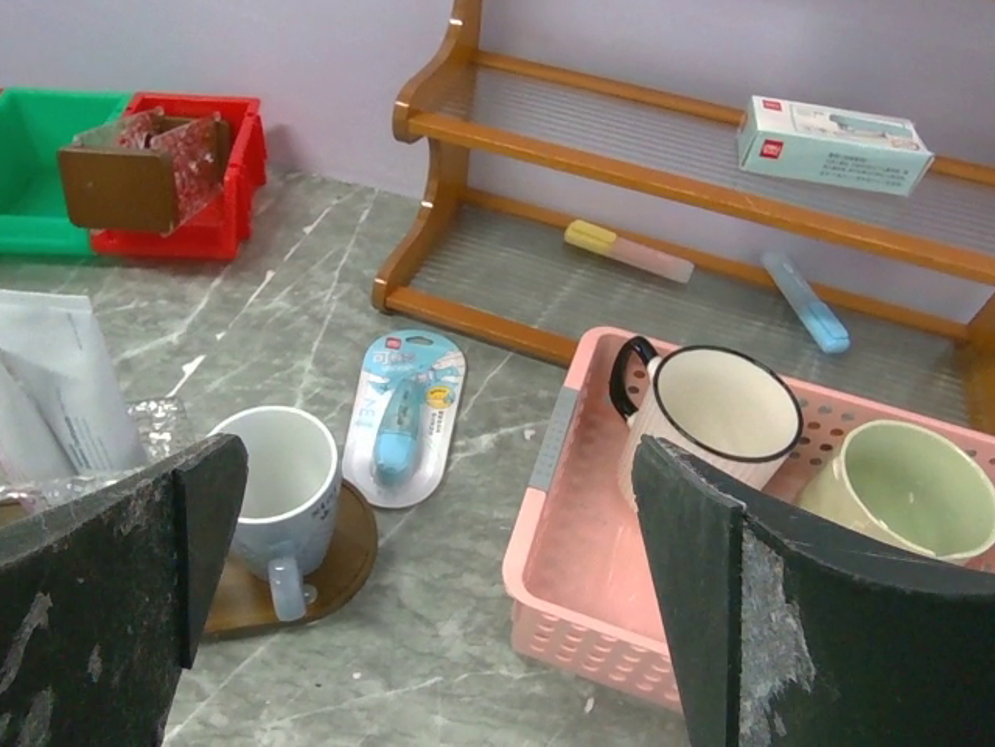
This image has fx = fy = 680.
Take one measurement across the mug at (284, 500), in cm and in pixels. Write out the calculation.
Actual span ≈ 10.5 cm
Endpoints: (267, 406), (306, 613)
Apparent span = √((306 - 267)² + (613 - 406)²) = 211 px
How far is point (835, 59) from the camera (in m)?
0.49
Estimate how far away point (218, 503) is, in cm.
13.4
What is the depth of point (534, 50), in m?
0.56
